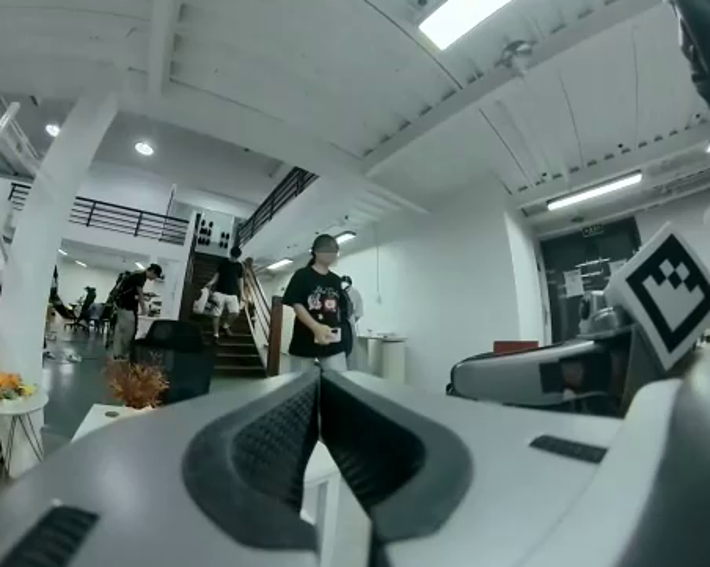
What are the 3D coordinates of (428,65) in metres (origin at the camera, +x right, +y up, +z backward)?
(0.563, 1.462, -1.233)

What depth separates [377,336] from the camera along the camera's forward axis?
2984mm

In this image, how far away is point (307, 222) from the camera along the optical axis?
3.724 meters

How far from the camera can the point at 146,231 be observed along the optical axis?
4.752 meters

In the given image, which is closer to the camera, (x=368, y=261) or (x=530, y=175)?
(x=530, y=175)

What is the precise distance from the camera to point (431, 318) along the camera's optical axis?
2986mm

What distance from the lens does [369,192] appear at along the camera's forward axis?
2.955m

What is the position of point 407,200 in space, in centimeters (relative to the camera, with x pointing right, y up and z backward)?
(65.5, 99.5, -277.1)

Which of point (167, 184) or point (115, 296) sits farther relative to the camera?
point (167, 184)

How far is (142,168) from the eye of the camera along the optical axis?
4562mm

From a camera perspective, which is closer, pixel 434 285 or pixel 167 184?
pixel 434 285

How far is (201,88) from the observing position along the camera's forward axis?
1.213 metres

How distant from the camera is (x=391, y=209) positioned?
3.443 meters

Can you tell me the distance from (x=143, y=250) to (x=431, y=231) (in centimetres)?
651.9

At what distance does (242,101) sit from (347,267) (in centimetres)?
317.6

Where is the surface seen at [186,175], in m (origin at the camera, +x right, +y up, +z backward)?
(-4.764, 3.073, -5.268)

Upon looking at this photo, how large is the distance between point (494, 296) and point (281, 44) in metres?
2.911

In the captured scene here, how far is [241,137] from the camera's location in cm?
152.5

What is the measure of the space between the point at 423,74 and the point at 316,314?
185.3cm

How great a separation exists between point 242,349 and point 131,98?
3524mm

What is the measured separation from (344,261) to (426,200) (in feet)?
6.210
